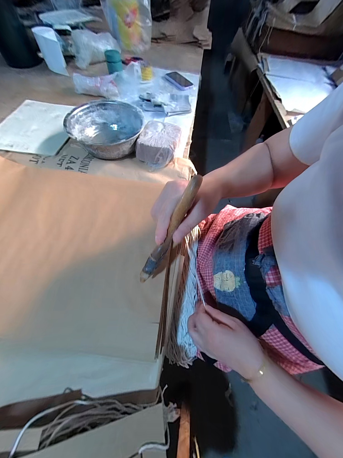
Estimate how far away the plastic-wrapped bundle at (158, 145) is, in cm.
47.2
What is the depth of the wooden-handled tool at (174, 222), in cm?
19.9
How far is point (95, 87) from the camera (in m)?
0.594
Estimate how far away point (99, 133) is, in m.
0.433
